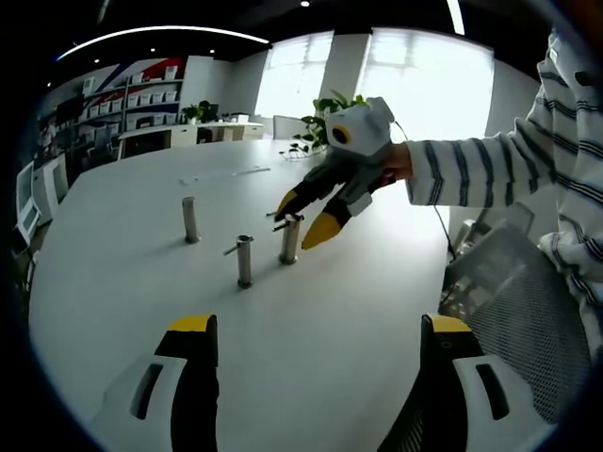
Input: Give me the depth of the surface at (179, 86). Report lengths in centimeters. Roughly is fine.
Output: Approximately 291 centimeters.
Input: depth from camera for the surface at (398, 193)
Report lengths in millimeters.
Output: Approximately 700 millimeters.
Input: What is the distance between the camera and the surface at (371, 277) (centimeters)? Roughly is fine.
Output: Approximately 27 centimeters.
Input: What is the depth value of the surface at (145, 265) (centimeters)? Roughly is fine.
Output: Approximately 19 centimeters.
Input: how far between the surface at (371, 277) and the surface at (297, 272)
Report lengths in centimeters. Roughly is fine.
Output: Approximately 11 centimeters.
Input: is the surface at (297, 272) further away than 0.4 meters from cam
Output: Nope.
